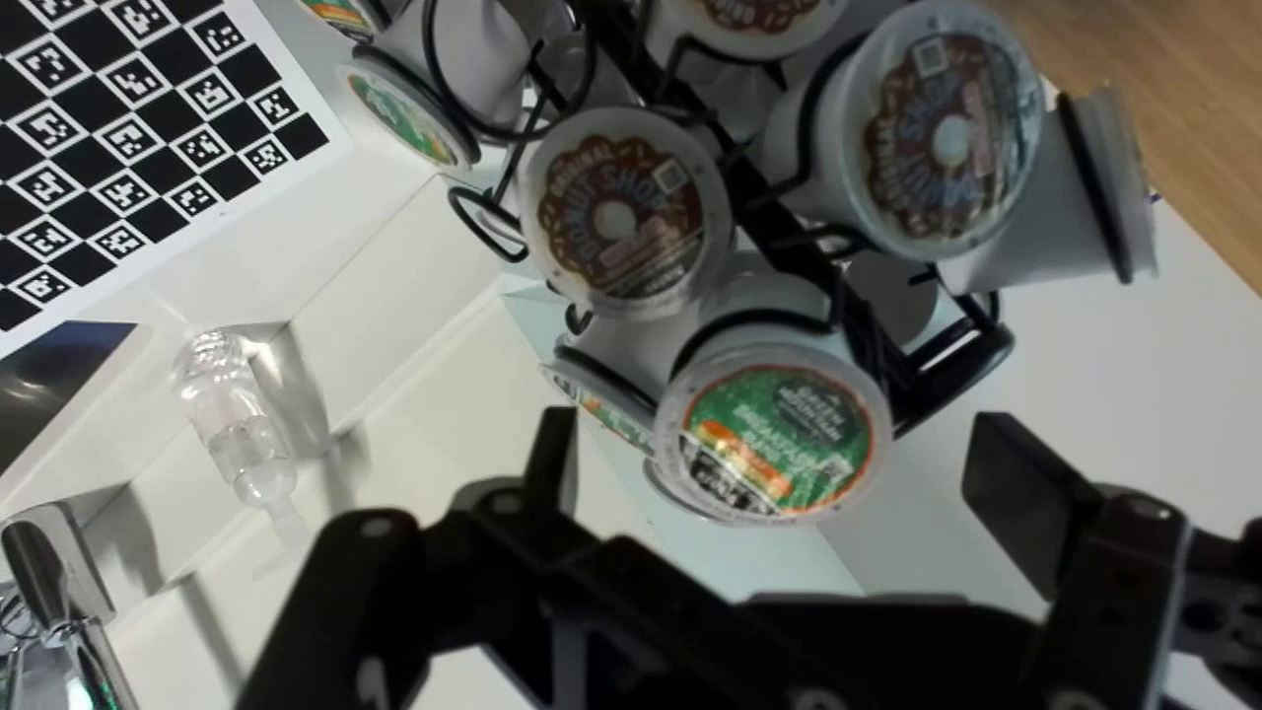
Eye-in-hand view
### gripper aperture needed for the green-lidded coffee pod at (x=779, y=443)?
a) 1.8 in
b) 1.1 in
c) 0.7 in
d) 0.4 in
a) 1.8 in

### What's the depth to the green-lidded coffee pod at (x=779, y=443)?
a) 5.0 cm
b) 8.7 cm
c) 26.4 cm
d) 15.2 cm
d) 15.2 cm

